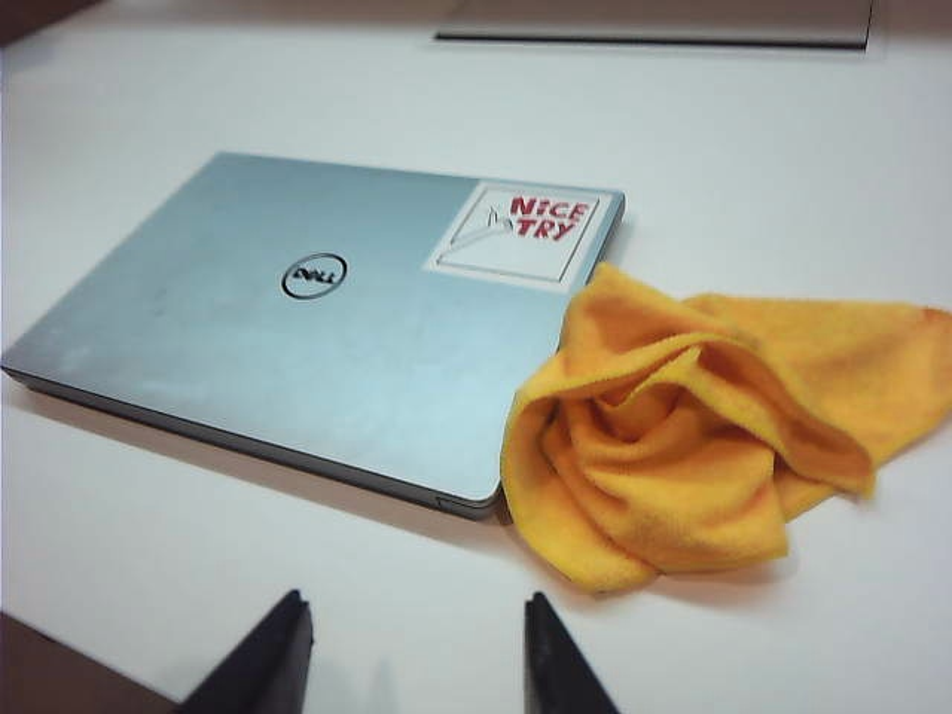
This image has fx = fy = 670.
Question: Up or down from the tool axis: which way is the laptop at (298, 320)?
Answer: Go down.

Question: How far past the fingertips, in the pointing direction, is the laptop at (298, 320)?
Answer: 274mm ahead.

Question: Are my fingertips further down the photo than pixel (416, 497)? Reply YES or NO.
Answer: YES.

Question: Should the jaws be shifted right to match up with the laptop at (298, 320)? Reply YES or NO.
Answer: NO

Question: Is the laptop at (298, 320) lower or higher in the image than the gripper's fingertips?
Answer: In the image, the laptop at (298, 320) appears higher than the gripper's fingertips.

